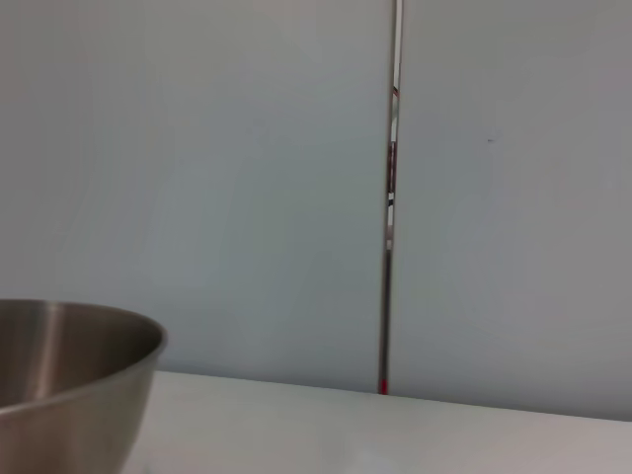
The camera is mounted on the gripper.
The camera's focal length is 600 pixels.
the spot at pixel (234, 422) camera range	44 centimeters
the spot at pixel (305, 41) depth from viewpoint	51 centimeters
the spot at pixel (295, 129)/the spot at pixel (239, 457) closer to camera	the spot at pixel (239, 457)
